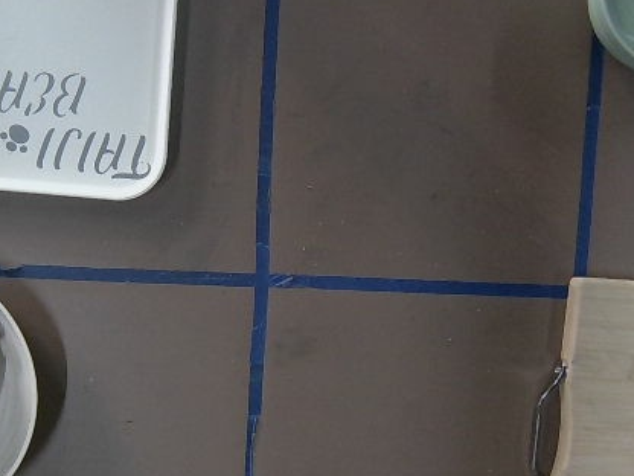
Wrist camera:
point x=334, y=2 range from camera: 0.510 m
lens-to-point x=299, y=90 distance: 0.509 m
range to point x=421, y=167: 0.521 m
